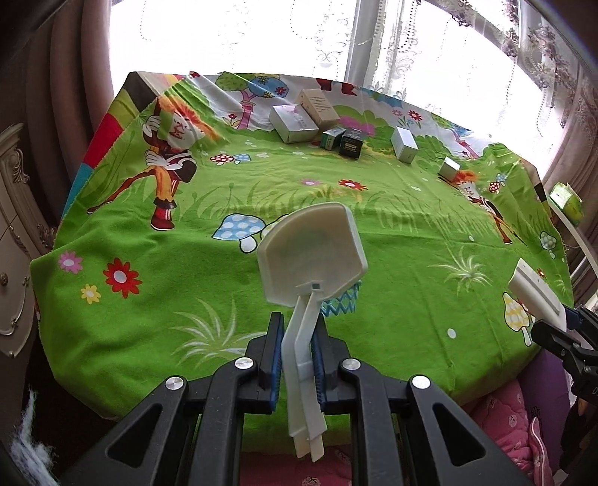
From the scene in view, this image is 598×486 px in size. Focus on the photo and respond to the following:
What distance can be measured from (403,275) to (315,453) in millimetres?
166

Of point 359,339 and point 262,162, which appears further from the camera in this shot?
point 262,162

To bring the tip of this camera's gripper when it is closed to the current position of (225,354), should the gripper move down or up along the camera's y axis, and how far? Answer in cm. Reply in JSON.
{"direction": "down", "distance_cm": 2.6}

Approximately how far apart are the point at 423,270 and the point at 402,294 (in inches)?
1.81

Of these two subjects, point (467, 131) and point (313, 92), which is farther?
point (467, 131)

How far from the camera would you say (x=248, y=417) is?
108mm

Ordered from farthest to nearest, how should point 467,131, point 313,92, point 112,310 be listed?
point 467,131
point 313,92
point 112,310

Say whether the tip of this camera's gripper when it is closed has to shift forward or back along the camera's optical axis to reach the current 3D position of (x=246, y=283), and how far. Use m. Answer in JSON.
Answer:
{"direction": "forward", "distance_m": 0.040}

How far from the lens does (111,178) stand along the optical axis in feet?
0.63

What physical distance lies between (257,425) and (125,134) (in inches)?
12.60

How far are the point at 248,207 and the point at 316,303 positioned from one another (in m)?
0.16

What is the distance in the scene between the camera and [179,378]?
0.217 ft

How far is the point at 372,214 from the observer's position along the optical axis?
0.26m

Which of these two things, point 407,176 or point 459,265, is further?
point 407,176

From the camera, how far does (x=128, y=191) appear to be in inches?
7.57

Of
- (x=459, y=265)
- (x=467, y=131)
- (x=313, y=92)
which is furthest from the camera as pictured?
(x=467, y=131)

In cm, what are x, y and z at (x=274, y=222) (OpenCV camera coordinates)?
(-2.1, -3.6, 22.7)

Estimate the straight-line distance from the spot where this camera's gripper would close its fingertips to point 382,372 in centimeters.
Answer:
7.2

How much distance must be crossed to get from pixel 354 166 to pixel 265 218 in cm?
21.3

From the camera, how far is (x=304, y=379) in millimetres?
90

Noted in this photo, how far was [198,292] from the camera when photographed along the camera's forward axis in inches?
6.34

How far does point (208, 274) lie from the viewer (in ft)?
0.56

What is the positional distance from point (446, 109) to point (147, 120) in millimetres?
767

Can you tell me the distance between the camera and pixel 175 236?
0.19 metres

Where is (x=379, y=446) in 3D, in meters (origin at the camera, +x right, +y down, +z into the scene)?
(0.021, 0.046, 0.040)

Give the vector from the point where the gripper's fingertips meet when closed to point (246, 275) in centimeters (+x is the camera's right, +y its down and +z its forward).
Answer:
(-3.7, -2.2, 4.4)

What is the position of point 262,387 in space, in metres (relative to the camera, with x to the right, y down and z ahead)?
(-0.011, 0.045, 0.071)
